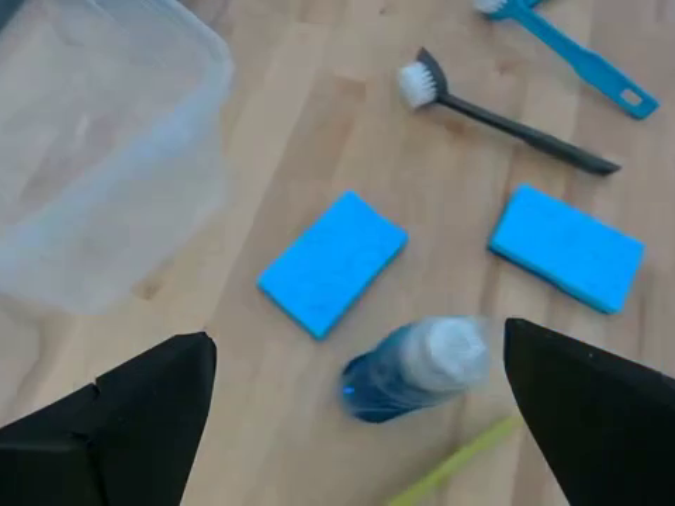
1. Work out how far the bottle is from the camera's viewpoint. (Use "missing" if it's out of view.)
17.9 centimetres.
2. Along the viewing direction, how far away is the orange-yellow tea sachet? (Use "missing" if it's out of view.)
missing
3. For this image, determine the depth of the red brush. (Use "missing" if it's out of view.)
missing
